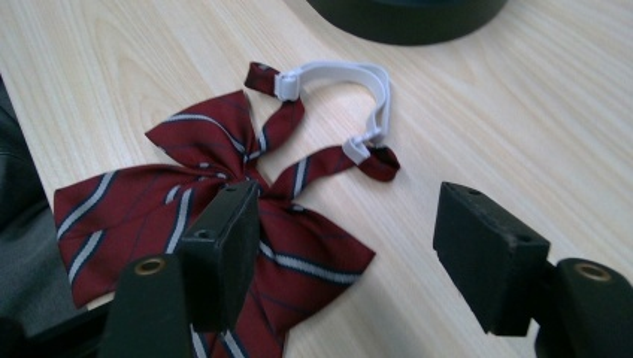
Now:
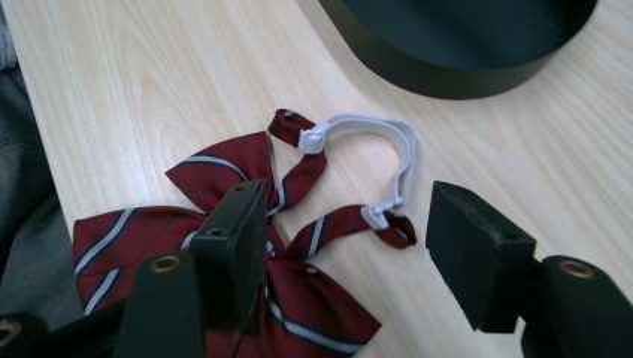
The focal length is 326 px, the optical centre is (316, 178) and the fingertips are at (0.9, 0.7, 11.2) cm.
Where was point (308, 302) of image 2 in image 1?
[298, 236]
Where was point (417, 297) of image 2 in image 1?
[408, 224]
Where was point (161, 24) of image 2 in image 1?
[134, 9]
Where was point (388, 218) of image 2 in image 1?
[369, 148]
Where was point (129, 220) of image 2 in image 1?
[111, 182]
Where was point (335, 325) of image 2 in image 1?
[328, 258]
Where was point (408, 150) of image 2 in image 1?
[382, 89]
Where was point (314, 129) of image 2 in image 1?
[287, 72]
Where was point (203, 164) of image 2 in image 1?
[183, 122]
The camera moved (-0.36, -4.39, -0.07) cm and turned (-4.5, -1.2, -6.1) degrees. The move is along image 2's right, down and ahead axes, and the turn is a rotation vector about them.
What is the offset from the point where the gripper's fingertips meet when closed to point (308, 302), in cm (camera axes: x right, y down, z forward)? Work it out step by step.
Same point in image 1: (298, 236)
Lens distortion: small
Without the rotation = (298, 236) rotated by (4.5, 1.2, 6.1) degrees = (300, 208)
Parallax in y = 208 - 302 = -94 px
Pixels from centre = 208 - 178 = 30 px
Depth = (focal length · move down - pixels from centre · move ahead) / parallax = (326 · (-4.39) - 30 · (-0.07)) / (-94) = (-1431.14 - (-2.1)) / (-94) = -1429.04 / (-94) = 15.2 cm
Right of the camera = (x - centre x) · depth / focal length = (308 - 316) · 15.2 / 326 = -0.4 cm
Down from the camera = (y - centre y) · depth / focal length = (302 - 178) · 15.2 / 326 = 5.8 cm
Offset = (right, down, depth) - fingertips = (-0.4, 5.8, 15.2) - (0.9, 0.7, 11.2) = (-1.3, 5.1, 4.0) cm
Between the fingers? no
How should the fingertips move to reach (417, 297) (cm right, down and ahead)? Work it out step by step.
Same point in image 1: (408, 224)
Lens distortion: small
Without the rotation = (408, 224) rotated by (4.5, 1.2, 6.1) degrees = (410, 208)
Parallax in y = 208 - 297 = -89 px
Pixels from centre = 208 - 178 = 30 px
Depth = (focal length · move down - pixels from centre · move ahead) / parallax = (326 · (-4.39) - 30 · (-0.07)) / (-89) = (-1431.14 - (-2.1)) / (-89) = -1429.04 / (-89) = 16.1 cm
Right of the camera = (x - centre x) · depth / focal length = (417 - 316) · 16.1 / 326 = 5.0 cm
Down from the camera = (y - centre y) · depth / focal length = (297 - 178) · 16.1 / 326 = 5.9 cm
Offset = (right, down, depth) - fingertips = (5.0, 5.9, 16.1) - (0.9, 0.7, 11.2) = (4.1, 5.2, 4.9) cm
Between the fingers? no
